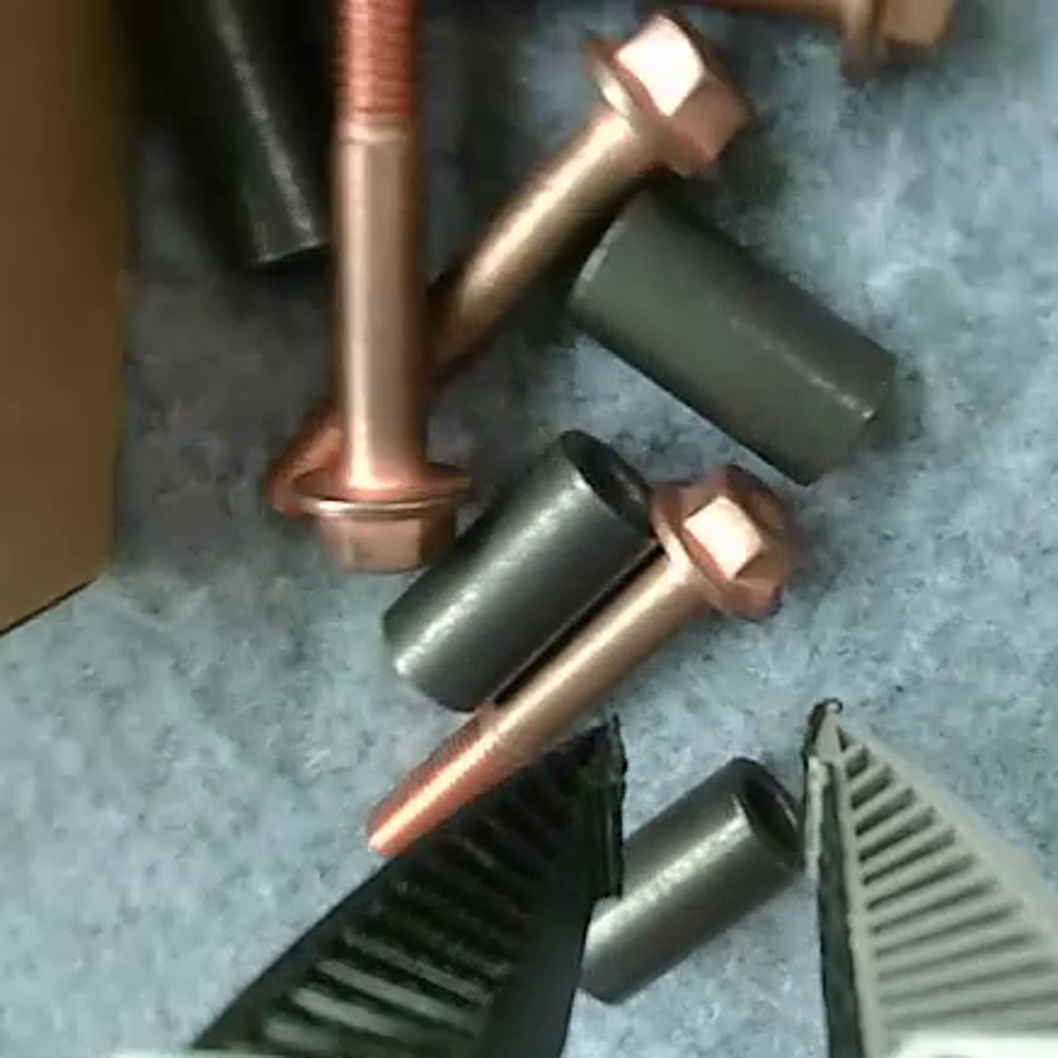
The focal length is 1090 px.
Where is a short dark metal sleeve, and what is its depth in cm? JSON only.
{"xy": [688, 875], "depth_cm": 13.9}
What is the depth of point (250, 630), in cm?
15.3
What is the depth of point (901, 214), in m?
0.125
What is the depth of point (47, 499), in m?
0.132
